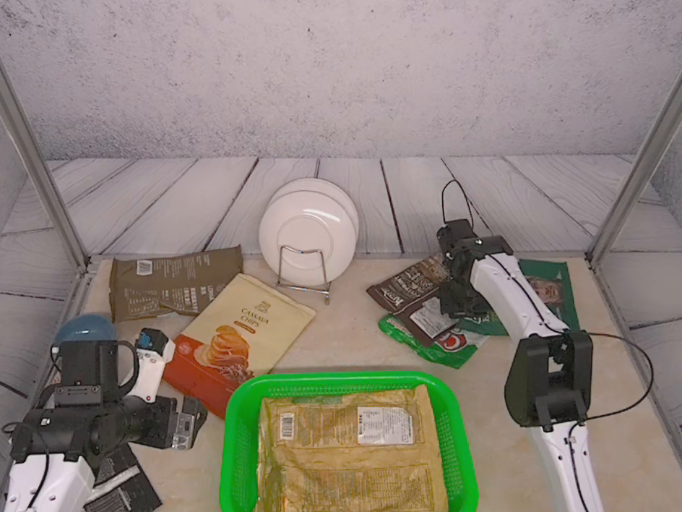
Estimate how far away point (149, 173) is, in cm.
110.3
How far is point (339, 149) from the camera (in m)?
1.06
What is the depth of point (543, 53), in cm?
92.7
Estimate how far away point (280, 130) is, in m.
1.03
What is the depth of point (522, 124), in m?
1.02
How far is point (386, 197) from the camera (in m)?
1.14
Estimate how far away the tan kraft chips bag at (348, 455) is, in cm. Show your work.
Endpoints: (256, 458), (441, 452)
Real span ≈ 29.8 cm
Span in pixels = sqrt((441 - 256)^2 + (458 - 452)^2) = 185 px
Focal length ≈ 550 px
Depth = focal length * real span / span in pixels = 550 * 29.8 / 185 = 88.6 cm
